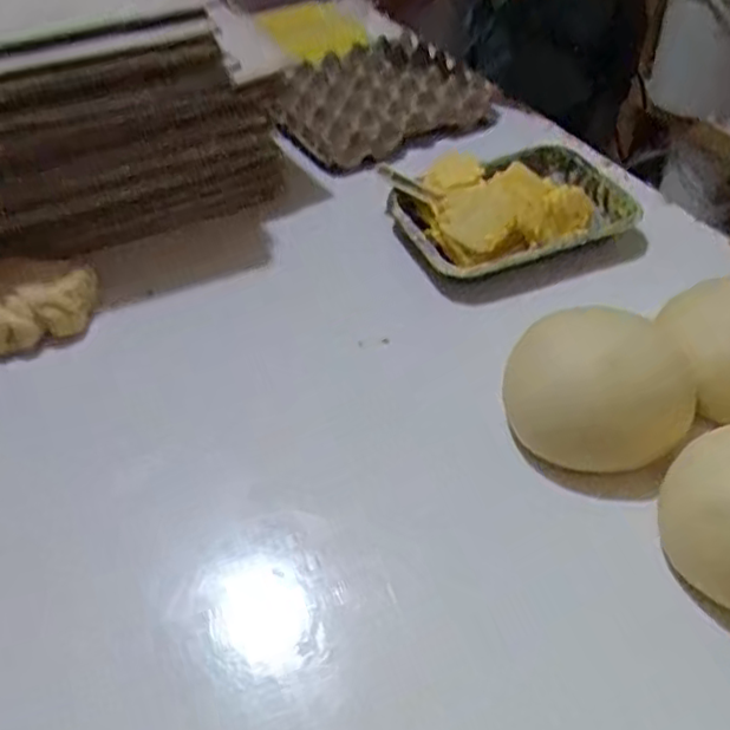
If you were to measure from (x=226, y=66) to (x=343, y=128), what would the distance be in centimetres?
26.6

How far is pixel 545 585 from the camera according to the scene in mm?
678

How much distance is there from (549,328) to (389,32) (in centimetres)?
87.5

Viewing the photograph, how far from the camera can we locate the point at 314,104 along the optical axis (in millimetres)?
1150

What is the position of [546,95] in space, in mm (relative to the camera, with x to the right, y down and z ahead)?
(331, -492, 1373)

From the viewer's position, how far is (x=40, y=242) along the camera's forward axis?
2.974 ft

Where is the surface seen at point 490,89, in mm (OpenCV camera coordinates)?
(204, -447, 1220)

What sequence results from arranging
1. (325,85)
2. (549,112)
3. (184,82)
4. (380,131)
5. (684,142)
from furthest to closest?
(684,142), (549,112), (325,85), (380,131), (184,82)

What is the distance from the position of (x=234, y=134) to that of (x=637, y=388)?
0.579 meters

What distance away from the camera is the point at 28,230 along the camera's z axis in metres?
0.889

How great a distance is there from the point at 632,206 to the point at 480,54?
0.539m

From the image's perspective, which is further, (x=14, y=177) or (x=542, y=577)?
(x=14, y=177)

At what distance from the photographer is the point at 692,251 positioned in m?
0.906

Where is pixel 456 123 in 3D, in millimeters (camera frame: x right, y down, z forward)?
(135, -355, 1107)

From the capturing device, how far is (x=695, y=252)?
2.970 feet

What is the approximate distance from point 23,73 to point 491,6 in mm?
791

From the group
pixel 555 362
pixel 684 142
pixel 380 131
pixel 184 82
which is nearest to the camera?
pixel 555 362

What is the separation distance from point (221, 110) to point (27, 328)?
0.339 metres

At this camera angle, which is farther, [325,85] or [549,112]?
[549,112]

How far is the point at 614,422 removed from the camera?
0.653 m

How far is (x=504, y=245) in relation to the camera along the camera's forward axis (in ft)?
2.812

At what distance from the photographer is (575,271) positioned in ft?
2.827
